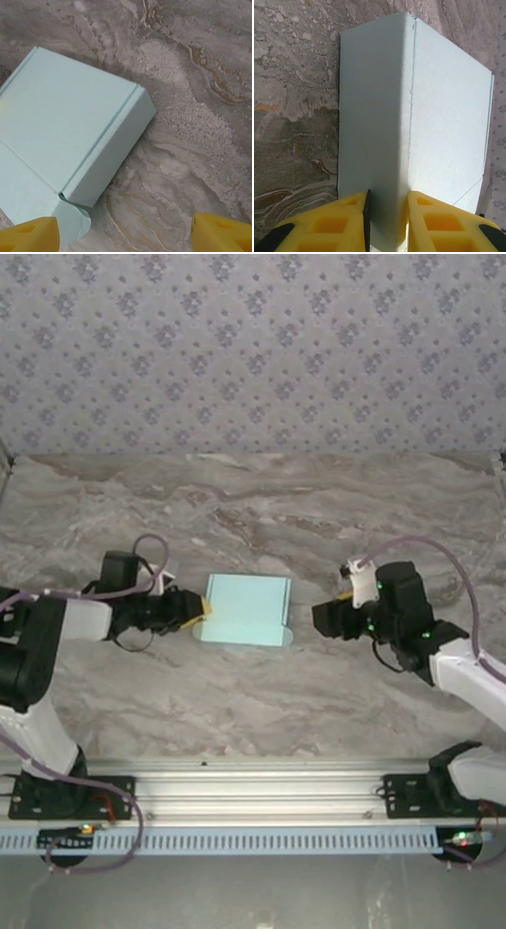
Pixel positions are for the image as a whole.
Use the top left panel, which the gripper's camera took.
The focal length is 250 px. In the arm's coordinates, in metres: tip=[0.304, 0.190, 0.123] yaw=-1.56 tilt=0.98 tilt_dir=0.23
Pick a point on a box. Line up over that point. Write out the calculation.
Box: pixel (64, 126)
Going straight down, the gripper lands at: (170, 246)
Offset right in the image ≈ -0.067 m
Offset up in the image ≈ 0.088 m
Image right, in the arm's axes = (cos(yaw), sin(yaw)) = (cos(-1.56), sin(-1.56)) = (0.011, -1.000)
Image up, in the arm's axes = (-sin(yaw), cos(yaw)) = (1.000, 0.011)
Move = offset right × image right + offset up × image up = -0.067 × (0.011, -1.000) + 0.088 × (1.000, 0.011) = (0.087, 0.068) m
New position = tip + move = (0.304, 0.190) + (0.087, 0.068) = (0.391, 0.258) m
Distance to move = √(0.087² + 0.068²) = 0.110 m
Lined up before moving (within 0.02 m)? 0.110 ≥ 0.02, so no
